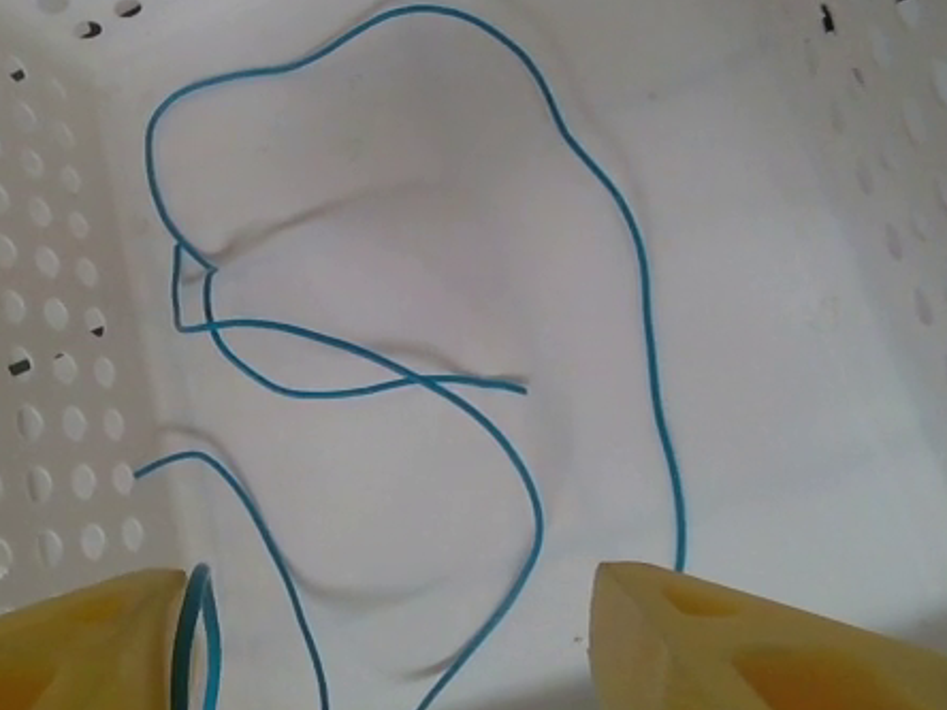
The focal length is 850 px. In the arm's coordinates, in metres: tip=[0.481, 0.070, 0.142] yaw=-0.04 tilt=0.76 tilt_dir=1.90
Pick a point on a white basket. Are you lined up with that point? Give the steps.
White basket: pixel (839, 188)
Where the gripper would land if it went straight down: (551, 548)
Gap right in the image ≈ 0.073 m
Gap up in the image ≈ 0.082 m
Image right, in the arm's axes = (cos(yaw), sin(yaw)) = (cos(-0.04), sin(-0.04)) = (0.999, -0.040)
Image up, in the arm's axes = (-sin(yaw), cos(yaw)) = (0.040, 0.999)
Move = gap right × image right + gap up × image up = 0.073 × (0.999, -0.040) + 0.082 × (0.040, 0.999) = (0.076, 0.079) m
New position = tip + move = (0.481, 0.070) + (0.076, 0.079) = (0.557, 0.149) m
Length of the move = √(0.076² + 0.079²) = 0.110 m
Lined up (within 0.02 m)? 0.110 ≥ 0.02, so no
